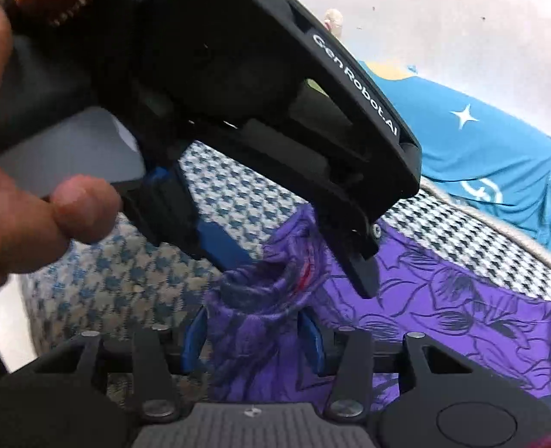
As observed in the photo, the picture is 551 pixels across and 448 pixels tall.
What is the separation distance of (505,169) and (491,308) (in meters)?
0.298

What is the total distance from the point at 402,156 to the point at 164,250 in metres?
0.208

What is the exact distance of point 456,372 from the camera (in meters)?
0.067

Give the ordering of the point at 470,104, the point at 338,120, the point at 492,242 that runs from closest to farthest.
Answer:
1. the point at 338,120
2. the point at 492,242
3. the point at 470,104

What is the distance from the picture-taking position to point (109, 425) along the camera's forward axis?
0.044 meters

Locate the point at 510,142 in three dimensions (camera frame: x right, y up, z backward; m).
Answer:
(0.379, 0.134, -0.402)

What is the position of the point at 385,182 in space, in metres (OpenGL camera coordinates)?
(0.033, 0.012, -0.092)

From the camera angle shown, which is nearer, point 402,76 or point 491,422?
point 491,422

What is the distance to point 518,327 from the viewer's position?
0.210 m

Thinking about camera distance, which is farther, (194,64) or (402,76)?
(402,76)

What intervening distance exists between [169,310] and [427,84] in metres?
0.560

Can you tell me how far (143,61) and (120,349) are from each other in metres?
0.082

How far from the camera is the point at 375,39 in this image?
0.627 meters

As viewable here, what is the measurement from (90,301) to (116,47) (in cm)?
19.2

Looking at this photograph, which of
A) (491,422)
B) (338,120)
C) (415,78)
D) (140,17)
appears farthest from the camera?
(415,78)

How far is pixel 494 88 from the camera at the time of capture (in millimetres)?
471

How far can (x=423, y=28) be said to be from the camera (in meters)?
0.539

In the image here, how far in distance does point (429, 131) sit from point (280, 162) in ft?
1.629

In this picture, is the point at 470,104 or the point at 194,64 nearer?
the point at 194,64

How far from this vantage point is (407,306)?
225 mm

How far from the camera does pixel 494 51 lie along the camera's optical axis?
0.446 m

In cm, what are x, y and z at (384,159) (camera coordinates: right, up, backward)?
(3.1, 1.8, -8.6)

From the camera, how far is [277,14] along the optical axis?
0.064m
